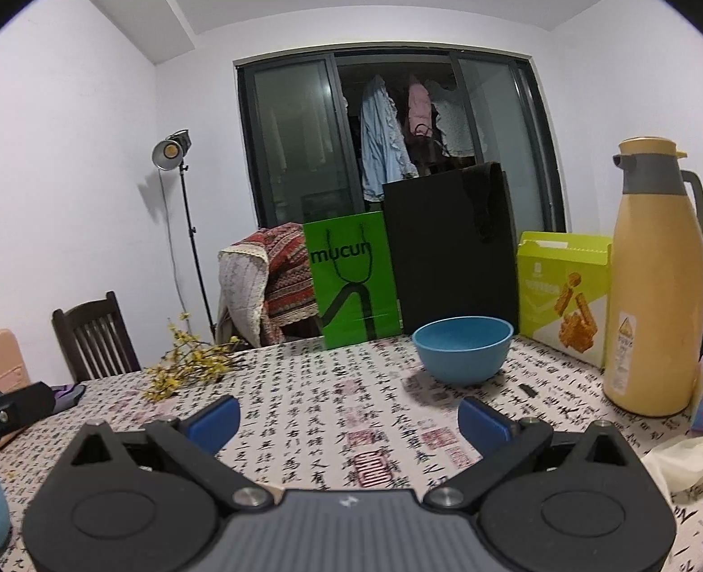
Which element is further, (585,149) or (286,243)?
(585,149)

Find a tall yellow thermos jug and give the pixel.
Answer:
[655, 305]

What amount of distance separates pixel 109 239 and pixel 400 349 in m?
1.453

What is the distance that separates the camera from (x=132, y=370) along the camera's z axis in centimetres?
119.1

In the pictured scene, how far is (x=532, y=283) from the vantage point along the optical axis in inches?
21.53

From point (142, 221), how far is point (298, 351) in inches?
59.58

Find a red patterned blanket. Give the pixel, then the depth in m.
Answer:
(277, 273), 1.262 m

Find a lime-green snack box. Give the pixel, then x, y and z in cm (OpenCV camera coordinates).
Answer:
(562,289), at (34.5, -0.2, 46.9)

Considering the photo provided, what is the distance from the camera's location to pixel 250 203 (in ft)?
6.651

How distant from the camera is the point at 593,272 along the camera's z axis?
40.1cm

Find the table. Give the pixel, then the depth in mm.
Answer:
[349,399], 483 mm

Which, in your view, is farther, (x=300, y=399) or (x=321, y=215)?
(x=321, y=215)

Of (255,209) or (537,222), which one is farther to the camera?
(537,222)

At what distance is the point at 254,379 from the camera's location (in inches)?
24.64

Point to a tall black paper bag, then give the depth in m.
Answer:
(452, 251), 0.647 m

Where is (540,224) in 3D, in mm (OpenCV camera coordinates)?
(1585, -555, 2482)

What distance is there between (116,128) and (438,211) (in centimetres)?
179.1

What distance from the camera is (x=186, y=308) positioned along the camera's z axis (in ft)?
6.477

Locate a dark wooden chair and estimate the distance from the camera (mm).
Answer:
(95, 341), 1006 mm

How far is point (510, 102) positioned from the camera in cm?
227.8

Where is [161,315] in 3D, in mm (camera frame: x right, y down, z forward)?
(-1108, 147, 1721)

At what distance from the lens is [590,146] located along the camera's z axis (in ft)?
7.196

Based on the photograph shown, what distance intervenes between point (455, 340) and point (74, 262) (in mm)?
1373
